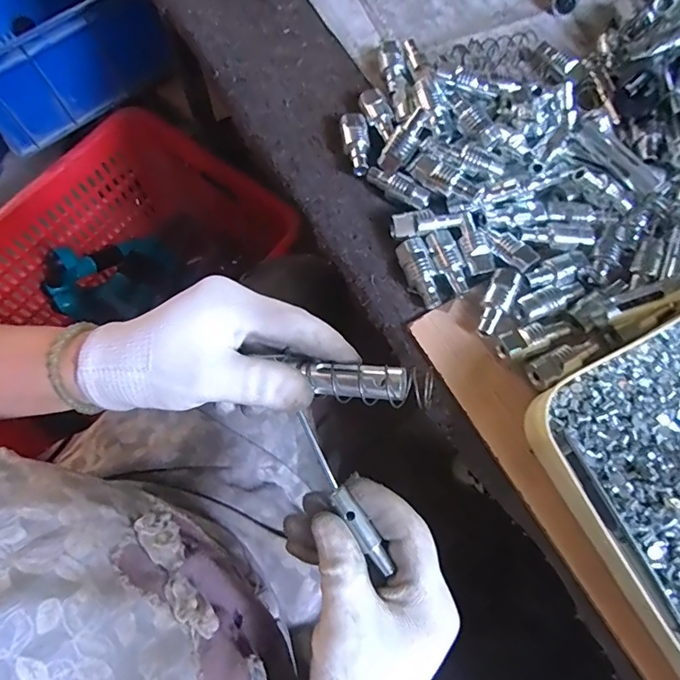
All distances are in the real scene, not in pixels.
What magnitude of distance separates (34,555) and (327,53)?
0.426 m

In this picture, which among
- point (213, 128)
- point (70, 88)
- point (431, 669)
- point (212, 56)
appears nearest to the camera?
point (431, 669)

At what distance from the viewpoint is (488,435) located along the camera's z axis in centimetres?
31.7

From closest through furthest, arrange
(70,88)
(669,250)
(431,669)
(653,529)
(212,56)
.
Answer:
(431,669) < (653,529) < (669,250) < (212,56) < (70,88)

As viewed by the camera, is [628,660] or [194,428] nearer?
[628,660]

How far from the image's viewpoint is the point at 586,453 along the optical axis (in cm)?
28.1

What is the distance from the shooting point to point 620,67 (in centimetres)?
40.5

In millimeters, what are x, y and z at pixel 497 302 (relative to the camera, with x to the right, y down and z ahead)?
(111, -26, 329)

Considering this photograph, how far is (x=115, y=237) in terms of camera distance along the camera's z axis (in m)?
0.909

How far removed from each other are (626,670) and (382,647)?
0.587ft

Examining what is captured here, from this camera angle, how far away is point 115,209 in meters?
0.870

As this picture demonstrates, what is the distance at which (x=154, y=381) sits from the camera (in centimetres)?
24.3

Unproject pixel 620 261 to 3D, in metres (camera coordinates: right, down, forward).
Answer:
(0.209, -0.058, 0.348)

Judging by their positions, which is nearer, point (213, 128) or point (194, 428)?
point (194, 428)

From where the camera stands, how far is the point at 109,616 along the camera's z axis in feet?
0.636

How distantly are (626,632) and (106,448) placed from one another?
41.8cm

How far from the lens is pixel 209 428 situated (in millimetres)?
443

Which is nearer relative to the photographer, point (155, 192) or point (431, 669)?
point (431, 669)

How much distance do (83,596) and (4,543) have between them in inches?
1.56

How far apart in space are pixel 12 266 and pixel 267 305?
0.690 meters

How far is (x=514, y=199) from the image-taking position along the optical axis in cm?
35.8

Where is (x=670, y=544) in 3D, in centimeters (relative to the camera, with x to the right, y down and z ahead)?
(18.8, 11.6, 26.7)

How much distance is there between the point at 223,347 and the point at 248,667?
0.541 ft
